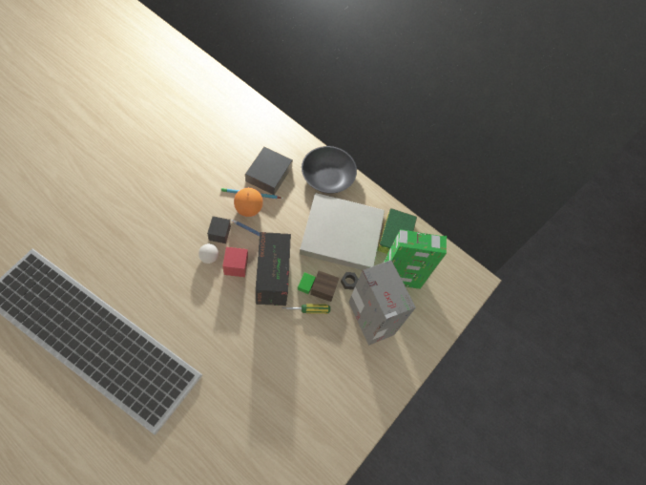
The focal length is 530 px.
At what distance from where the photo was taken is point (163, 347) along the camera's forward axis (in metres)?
0.997

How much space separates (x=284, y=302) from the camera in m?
1.054

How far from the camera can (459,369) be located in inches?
69.12

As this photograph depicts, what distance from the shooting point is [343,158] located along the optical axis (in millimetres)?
1231

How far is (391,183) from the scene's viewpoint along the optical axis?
1.709m

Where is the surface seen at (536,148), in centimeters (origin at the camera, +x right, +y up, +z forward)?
(49.4, 21.7, 122.5)

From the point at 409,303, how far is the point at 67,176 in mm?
787

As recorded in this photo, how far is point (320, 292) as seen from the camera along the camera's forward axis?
1064mm

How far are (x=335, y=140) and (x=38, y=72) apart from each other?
2.881 ft

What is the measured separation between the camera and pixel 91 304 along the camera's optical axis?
101.6 cm

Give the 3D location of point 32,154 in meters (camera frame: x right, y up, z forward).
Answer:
(-0.641, 0.195, 1.168)

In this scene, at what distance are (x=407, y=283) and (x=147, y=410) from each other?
55.8 centimetres

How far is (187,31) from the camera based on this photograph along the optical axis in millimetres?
1936

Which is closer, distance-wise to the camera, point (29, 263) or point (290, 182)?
point (29, 263)

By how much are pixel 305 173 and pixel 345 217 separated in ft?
0.471

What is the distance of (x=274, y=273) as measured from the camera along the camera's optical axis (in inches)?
40.07

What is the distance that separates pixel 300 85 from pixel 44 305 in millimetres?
1029

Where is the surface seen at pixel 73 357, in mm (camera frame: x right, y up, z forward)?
(-457, -211, 968)

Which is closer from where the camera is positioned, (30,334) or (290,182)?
(30,334)

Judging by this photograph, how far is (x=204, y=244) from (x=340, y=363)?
0.363 m
